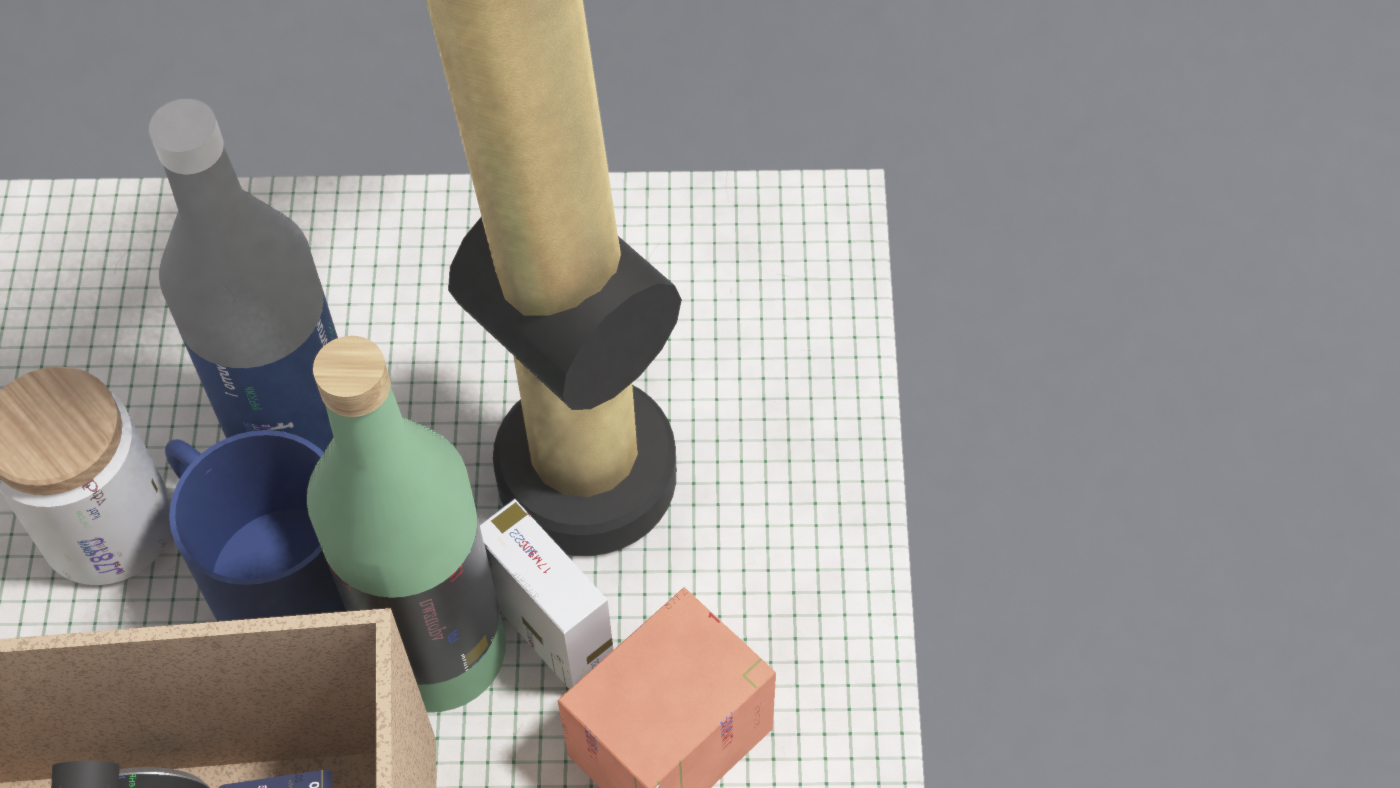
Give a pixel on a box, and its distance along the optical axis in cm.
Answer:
[546,595], 103.6 cm

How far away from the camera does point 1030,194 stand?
7.793 feet

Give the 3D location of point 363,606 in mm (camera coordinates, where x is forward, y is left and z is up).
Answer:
(984, 163, -103)

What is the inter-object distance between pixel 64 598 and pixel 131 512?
0.083 m

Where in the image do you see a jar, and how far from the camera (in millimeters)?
(80,476), 1036 millimeters

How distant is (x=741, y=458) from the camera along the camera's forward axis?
3.840 ft

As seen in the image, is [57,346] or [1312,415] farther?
[1312,415]

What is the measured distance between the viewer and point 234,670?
97.1 centimetres

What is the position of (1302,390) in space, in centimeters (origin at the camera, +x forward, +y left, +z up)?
(224.0, -66.4, 0.4)

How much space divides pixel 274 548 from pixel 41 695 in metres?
0.189

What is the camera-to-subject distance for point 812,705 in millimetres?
1095

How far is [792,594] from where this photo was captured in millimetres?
1127

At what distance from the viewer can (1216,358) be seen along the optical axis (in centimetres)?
226.1

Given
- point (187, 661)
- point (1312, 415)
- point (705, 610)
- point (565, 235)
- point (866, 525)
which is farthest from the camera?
point (1312, 415)

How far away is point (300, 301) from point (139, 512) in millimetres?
172

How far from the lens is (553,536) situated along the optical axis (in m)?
1.120

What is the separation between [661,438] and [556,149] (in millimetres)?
323

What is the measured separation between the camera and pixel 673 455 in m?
1.135

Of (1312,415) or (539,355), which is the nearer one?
(539,355)
